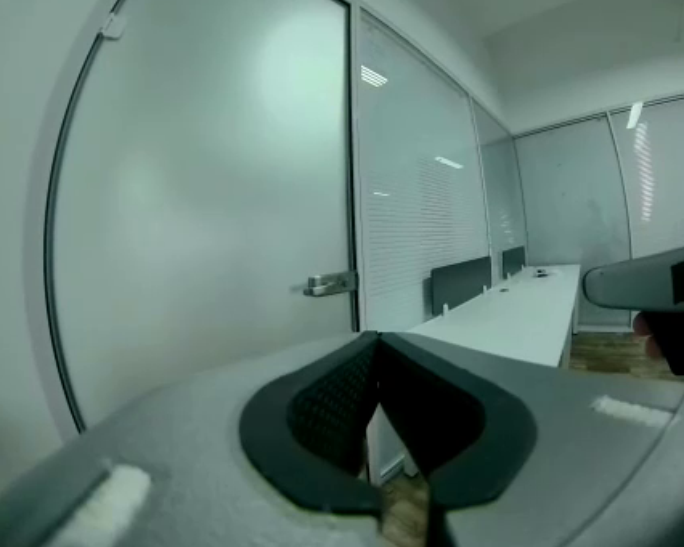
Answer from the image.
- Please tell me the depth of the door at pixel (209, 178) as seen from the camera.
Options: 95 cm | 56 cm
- 56 cm
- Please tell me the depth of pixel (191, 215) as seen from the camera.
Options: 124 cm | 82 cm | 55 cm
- 55 cm
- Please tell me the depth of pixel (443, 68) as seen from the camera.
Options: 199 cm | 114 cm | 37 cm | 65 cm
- 114 cm
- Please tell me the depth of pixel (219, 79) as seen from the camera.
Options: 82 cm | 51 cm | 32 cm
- 51 cm
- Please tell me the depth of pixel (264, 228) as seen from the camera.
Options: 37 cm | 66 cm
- 66 cm
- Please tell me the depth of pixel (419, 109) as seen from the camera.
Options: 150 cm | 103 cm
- 103 cm
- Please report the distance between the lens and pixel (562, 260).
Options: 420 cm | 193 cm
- 193 cm
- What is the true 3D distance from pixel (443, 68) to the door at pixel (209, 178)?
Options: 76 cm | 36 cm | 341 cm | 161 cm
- 161 cm
